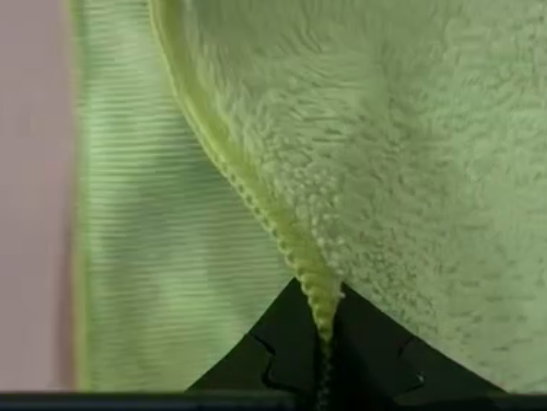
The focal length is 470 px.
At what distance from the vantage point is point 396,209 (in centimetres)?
12.8

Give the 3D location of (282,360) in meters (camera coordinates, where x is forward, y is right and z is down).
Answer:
(0.065, 0.001, 0.022)

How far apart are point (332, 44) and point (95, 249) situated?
88 millimetres

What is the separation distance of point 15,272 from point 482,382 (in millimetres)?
130

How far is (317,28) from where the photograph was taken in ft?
0.427

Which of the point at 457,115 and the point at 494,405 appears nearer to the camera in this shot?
the point at 494,405

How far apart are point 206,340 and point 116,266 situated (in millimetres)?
33

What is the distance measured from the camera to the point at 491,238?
0.439 ft

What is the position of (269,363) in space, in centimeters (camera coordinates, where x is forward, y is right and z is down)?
(6.4, -0.1, 2.2)

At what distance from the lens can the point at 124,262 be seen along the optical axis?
0.434 ft

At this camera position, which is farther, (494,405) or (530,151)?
(530,151)

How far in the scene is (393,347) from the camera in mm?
70

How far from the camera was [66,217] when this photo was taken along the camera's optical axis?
0.139m

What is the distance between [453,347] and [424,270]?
2.3 cm

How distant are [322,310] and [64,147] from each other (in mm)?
95

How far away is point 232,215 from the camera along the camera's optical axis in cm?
13.2

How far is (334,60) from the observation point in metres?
0.130

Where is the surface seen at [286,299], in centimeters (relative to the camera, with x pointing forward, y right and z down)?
(8.9, 0.3, 1.8)

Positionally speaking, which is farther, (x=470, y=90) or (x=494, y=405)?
(x=470, y=90)

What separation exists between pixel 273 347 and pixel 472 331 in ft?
0.277

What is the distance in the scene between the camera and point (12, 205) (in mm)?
138
